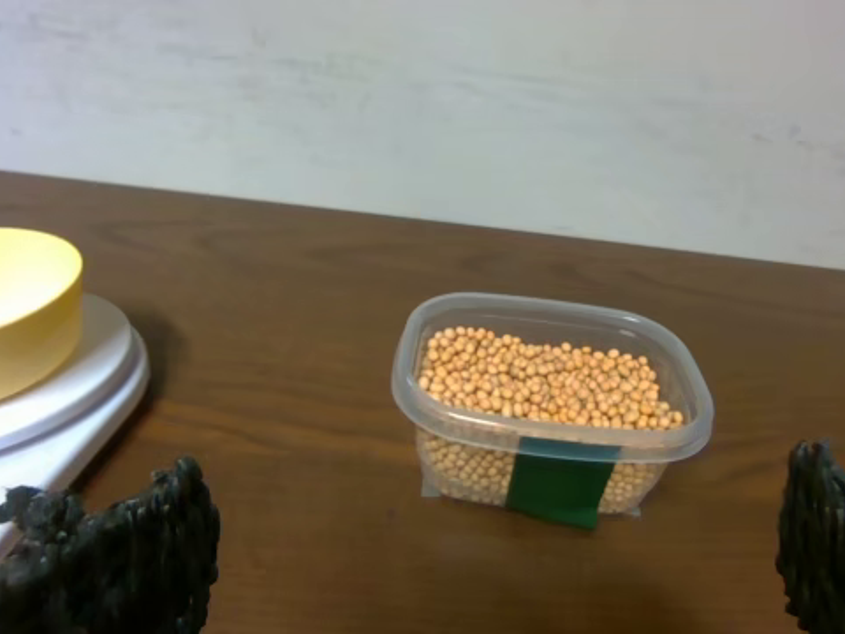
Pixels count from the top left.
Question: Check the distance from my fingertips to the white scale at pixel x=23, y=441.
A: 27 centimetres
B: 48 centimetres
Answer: A

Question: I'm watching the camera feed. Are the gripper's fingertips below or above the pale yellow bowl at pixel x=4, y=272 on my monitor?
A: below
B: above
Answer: A

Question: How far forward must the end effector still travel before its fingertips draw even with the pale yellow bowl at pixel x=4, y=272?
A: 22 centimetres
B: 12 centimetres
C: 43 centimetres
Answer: A

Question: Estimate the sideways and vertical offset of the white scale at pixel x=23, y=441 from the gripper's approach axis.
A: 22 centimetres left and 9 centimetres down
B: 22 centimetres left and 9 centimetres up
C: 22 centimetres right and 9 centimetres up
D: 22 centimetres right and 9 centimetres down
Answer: A

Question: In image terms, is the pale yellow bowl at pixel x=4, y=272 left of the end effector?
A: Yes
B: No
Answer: A

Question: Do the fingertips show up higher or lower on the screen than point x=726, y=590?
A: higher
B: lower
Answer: A

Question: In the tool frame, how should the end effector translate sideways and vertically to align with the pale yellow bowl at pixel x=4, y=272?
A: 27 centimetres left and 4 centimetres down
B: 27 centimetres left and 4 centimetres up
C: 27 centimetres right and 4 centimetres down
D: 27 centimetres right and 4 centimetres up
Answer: A

